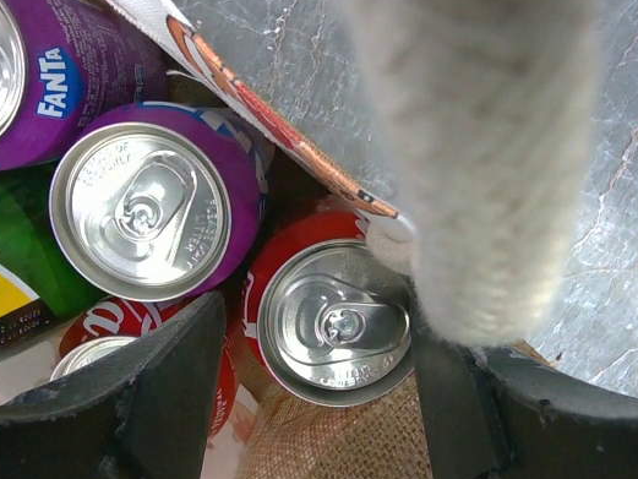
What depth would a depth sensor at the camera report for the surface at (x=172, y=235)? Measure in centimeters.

Roughly 14.5 cm from the viewpoint.

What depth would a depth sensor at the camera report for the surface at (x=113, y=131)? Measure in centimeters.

Roughly 13.8 cm from the viewpoint.

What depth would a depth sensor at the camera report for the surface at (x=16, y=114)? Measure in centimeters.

Roughly 13.7 cm from the viewpoint.

